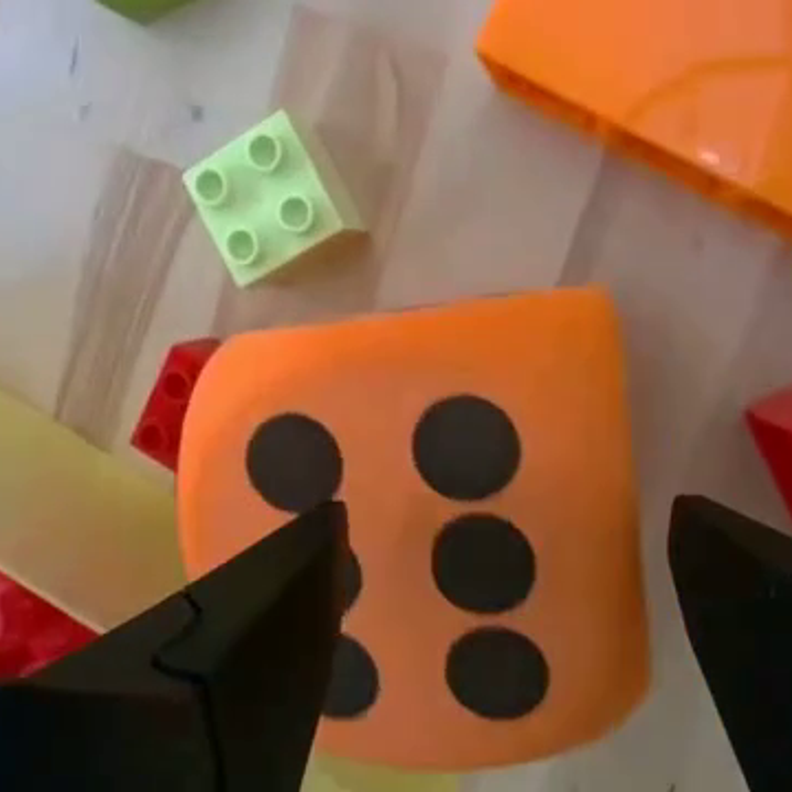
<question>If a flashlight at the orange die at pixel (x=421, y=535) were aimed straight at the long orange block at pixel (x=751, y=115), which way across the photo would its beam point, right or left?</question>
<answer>right</answer>
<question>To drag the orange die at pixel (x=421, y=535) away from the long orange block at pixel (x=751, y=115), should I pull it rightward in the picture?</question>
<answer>no</answer>
